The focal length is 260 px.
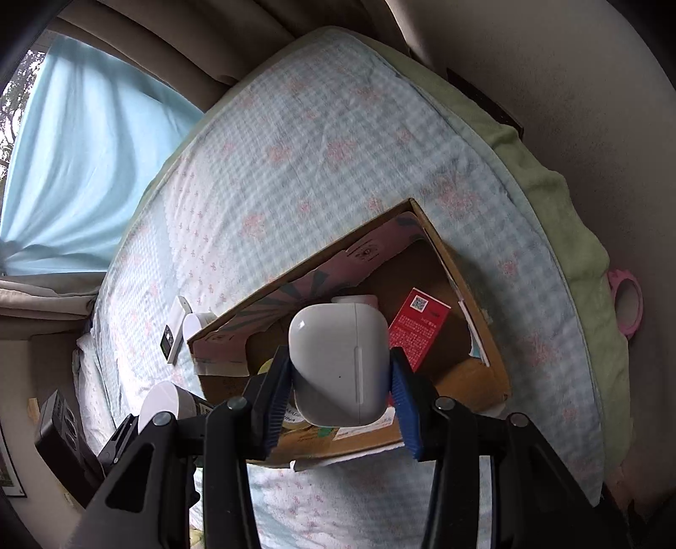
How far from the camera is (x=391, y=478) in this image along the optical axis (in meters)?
0.263

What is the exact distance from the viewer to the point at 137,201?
80.5 cm

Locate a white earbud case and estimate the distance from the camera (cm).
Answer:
(340, 361), 10.2 cm

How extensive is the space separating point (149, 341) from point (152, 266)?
0.193m

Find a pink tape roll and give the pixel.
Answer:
(627, 302)

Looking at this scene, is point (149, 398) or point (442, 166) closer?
point (149, 398)

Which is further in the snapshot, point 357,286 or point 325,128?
point 325,128

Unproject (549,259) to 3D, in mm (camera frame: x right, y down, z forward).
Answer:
(221, -31, 203)

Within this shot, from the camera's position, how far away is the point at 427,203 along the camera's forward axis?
0.269 m

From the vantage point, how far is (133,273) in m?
0.590

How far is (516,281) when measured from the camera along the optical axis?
0.225 metres

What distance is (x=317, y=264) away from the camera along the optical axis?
22.1cm

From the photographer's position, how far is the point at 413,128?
27.8cm

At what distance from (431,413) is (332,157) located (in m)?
0.339

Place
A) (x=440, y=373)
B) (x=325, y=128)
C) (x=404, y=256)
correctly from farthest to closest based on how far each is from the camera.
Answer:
(x=325, y=128), (x=404, y=256), (x=440, y=373)

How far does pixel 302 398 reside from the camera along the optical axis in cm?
10.3

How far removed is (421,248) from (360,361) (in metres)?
0.194

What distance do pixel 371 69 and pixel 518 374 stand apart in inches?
18.69

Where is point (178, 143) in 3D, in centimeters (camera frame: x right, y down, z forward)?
(-59.8, -54.7, 72.3)
